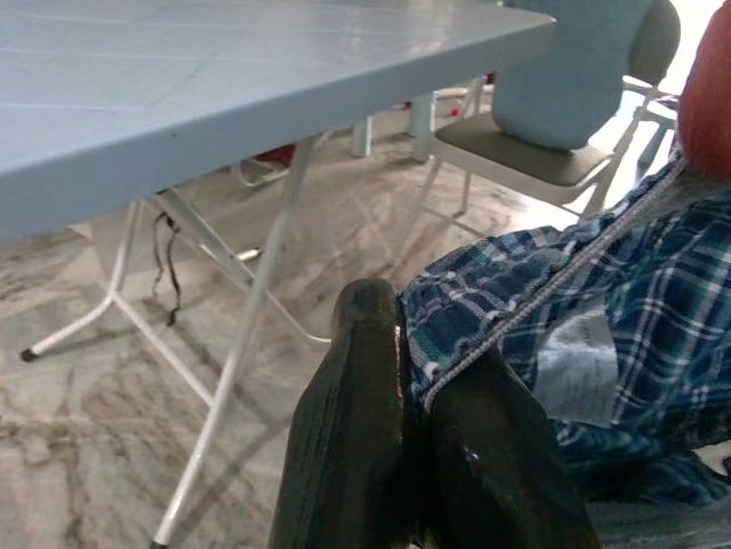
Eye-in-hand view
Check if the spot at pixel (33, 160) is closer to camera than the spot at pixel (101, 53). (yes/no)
Yes.

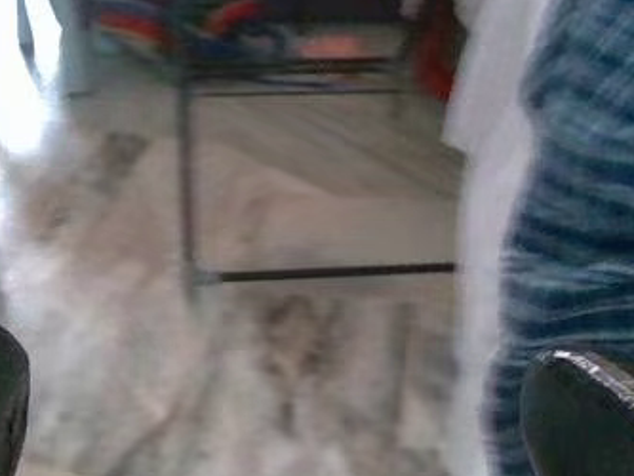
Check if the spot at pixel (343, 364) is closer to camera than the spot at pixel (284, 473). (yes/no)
No.

